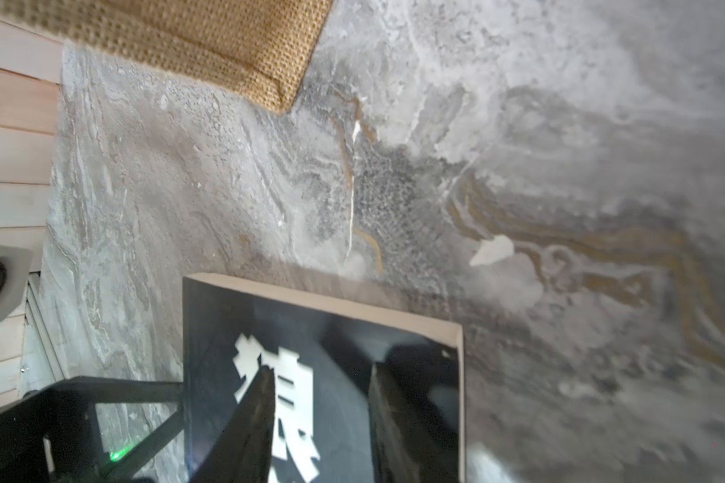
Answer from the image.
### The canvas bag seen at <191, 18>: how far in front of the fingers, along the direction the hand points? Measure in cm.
About 5.6 cm.

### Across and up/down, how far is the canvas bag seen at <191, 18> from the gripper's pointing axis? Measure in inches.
1.8 in to the left; 3.8 in up.

